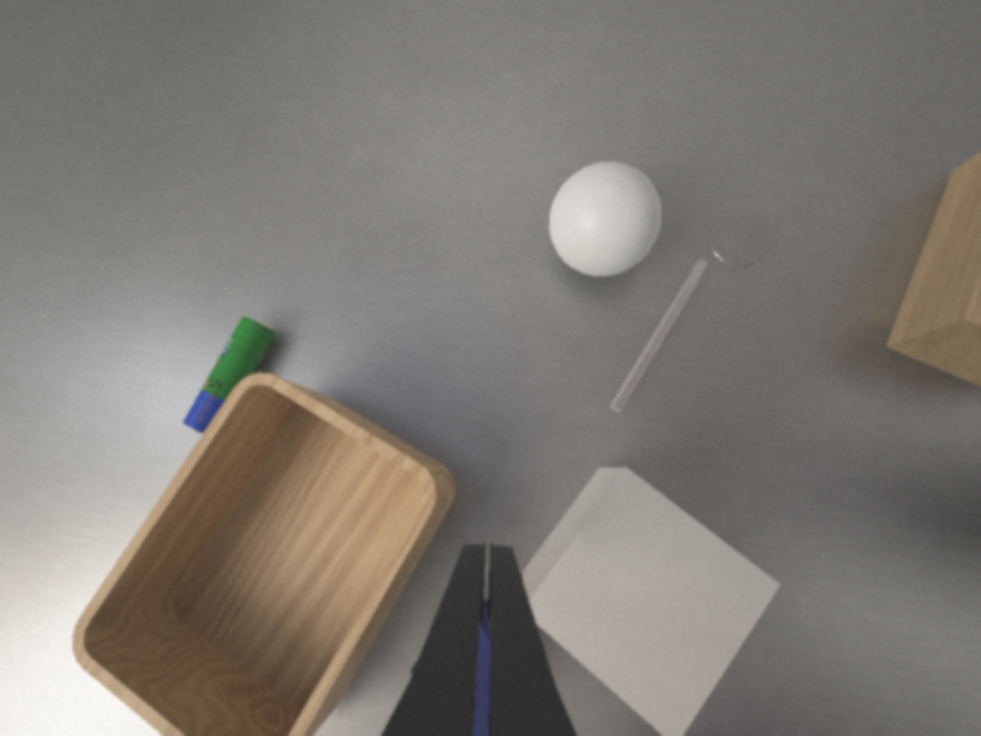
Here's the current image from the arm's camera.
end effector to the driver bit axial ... 7.6cm
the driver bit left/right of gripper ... right
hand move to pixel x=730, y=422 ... 9.5cm to the right, 1.9cm up and 6.7cm forward
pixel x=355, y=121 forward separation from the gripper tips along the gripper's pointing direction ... 12.7cm
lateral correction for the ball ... right
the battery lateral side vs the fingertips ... left
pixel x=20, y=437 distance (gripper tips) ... 22.7cm
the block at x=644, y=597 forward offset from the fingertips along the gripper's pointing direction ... 0.6cm
